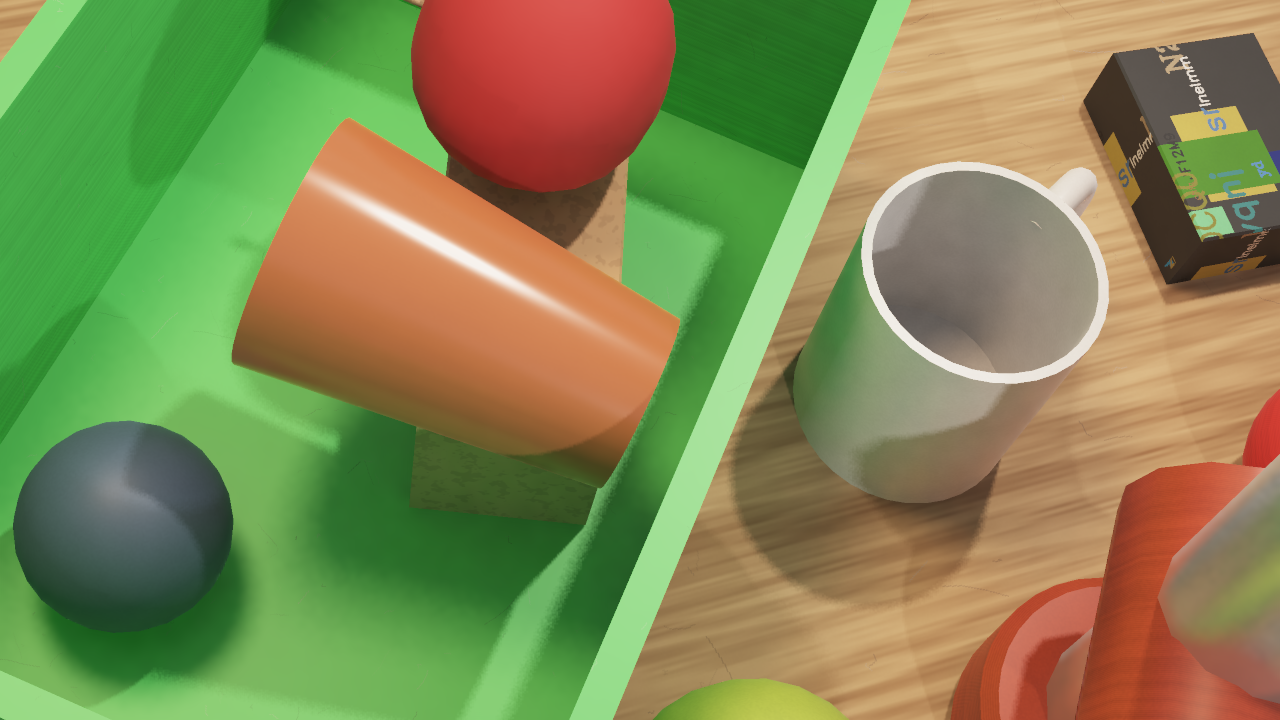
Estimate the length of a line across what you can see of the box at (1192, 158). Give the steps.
Physical size ~ 8.2 cm
Edges: (1172, 45), (1214, 275)
Size in pixels = sqrt((1214 - 1172)**2 + (275 - 45)**2) = 234 px
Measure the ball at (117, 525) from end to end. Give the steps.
Physical size ~ 5.5 cm
Edges: (16, 508), (230, 545)
Size in pixels = sqrt((230 - 16)**2 + (545 - 508)**2) = 217 px
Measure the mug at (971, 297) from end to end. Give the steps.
Physical size ~ 10.8 cm
Edges: (874, 494), (1031, 179)
Size in pixels = sqrt((1031 - 874)**2 + (494 - 179)**2) = 352 px
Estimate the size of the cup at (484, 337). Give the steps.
Physical size ~ 9.7 cm
Edges: (276, 233), (641, 415)
Size in pixels = sqrt((641 - 276)**2 + (415 - 233)**2) = 408 px
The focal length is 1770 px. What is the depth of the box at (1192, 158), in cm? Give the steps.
Depth = focal length * physical size / size in pixels = 1770 * 8.2 / 234 = 62.0 cm
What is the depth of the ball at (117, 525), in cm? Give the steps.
Depth = focal length * physical size / size in pixels = 1770 * 5.5 / 217 = 44.9 cm
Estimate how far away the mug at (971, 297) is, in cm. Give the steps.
Depth = focal length * physical size / size in pixels = 1770 * 10.8 / 352 = 54.3 cm
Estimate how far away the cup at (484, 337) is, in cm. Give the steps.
Depth = focal length * physical size / size in pixels = 1770 * 9.7 / 408 = 42.1 cm
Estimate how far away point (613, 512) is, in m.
0.530
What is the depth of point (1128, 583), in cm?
43.2
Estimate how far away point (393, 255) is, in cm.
41.9
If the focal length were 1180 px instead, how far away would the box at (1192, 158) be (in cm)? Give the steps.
Depth = focal length * physical size / size in pixels = 1180 * 8.2 / 234 = 41.4 cm
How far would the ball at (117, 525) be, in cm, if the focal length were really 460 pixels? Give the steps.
Depth = focal length * physical size / size in pixels = 460 * 5.5 / 217 = 11.7 cm
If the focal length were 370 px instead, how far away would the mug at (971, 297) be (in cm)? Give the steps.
Depth = focal length * physical size / size in pixels = 370 * 10.8 / 352 = 11.4 cm
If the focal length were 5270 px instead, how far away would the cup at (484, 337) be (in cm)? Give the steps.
Depth = focal length * physical size / size in pixels = 5270 * 9.7 / 408 = 125.3 cm
